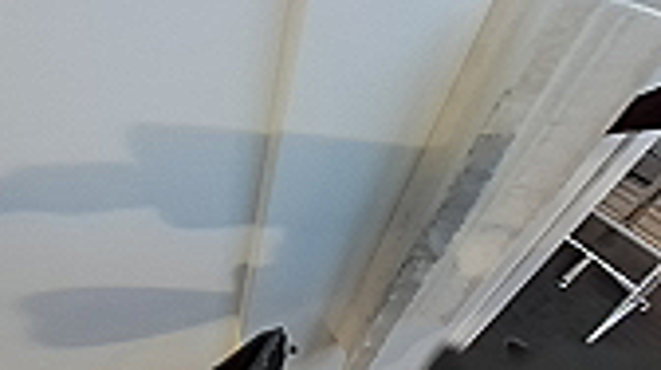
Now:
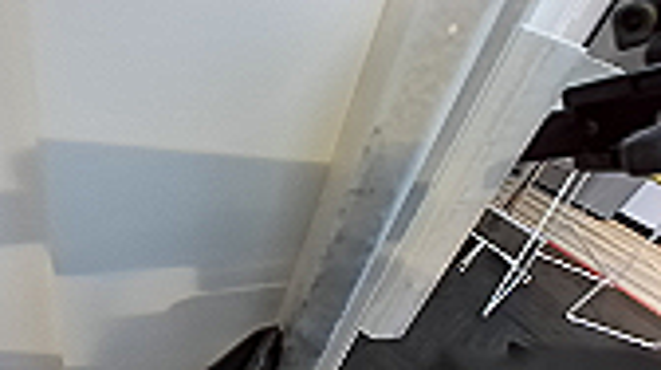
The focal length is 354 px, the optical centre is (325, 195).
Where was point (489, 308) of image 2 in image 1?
[596, 335]
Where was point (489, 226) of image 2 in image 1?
[602, 240]
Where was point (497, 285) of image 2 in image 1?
[611, 311]
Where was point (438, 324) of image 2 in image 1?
[532, 344]
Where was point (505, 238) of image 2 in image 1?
[620, 255]
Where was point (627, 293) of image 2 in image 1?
out of view
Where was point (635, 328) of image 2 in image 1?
out of view
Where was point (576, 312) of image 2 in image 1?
out of view
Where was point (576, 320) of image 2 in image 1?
out of view
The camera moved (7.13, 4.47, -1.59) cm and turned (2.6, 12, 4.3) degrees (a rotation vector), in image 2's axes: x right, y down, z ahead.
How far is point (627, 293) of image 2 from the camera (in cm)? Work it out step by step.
Match in image 1: out of view, so can't triangulate
Depth by eye: about 209.9 cm
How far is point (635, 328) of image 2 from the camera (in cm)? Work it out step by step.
Match in image 1: out of view, so can't triangulate
Depth by eye: about 182.5 cm
